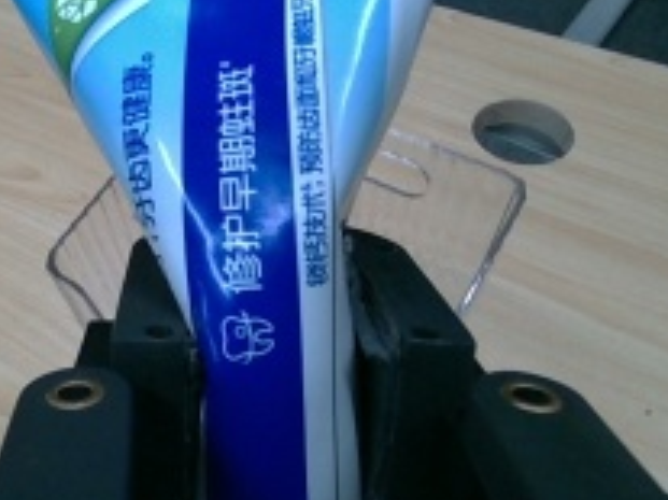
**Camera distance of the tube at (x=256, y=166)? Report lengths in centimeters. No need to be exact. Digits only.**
8

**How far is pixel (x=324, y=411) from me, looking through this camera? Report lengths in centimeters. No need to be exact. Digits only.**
8

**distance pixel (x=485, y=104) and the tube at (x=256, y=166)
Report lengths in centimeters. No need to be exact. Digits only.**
34

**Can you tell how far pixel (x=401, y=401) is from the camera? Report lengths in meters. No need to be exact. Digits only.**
0.08

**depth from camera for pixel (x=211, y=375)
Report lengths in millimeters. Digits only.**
80

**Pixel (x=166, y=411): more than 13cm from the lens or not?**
no

